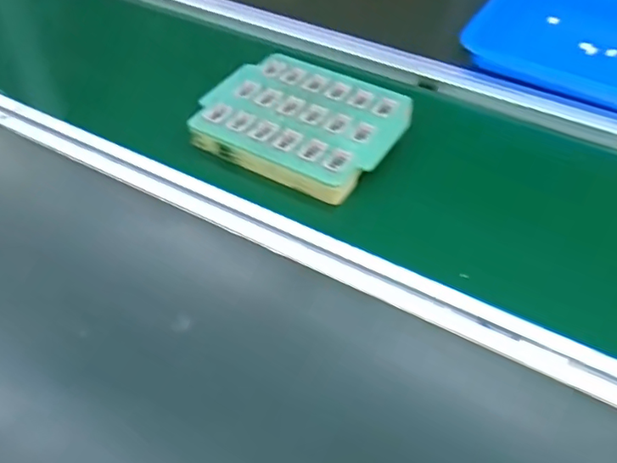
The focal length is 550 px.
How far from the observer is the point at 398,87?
681mm

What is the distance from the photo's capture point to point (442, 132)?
627mm

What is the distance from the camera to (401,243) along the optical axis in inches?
25.75

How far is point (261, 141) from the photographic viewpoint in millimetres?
613

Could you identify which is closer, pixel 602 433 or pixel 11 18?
pixel 602 433

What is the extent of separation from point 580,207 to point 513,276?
10.3cm

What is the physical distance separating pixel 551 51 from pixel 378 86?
263 mm

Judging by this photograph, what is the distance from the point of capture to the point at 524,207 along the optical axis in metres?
0.614

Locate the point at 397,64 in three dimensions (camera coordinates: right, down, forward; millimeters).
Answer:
(128, -241, 796)

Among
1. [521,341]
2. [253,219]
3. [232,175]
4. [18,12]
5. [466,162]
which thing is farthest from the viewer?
[18,12]

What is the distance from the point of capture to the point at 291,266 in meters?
0.522

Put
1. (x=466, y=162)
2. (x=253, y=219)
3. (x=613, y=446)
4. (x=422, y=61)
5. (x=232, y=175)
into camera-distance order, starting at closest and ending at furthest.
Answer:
1. (x=613, y=446)
2. (x=253, y=219)
3. (x=466, y=162)
4. (x=232, y=175)
5. (x=422, y=61)

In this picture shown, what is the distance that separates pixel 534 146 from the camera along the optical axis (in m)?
0.612

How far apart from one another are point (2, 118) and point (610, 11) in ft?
2.791

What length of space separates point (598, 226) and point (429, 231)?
0.586 ft

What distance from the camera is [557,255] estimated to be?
0.605 meters

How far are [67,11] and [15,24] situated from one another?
0.130m

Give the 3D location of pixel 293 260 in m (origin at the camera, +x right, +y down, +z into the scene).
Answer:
(-0.014, 0.028, 0.524)

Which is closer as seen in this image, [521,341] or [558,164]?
[521,341]

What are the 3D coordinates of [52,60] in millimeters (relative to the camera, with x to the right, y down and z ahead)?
(-692, -462, 1507)

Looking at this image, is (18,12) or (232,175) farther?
(18,12)

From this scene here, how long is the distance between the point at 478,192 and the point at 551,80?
0.221 metres

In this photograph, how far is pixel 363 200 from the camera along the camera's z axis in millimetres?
653
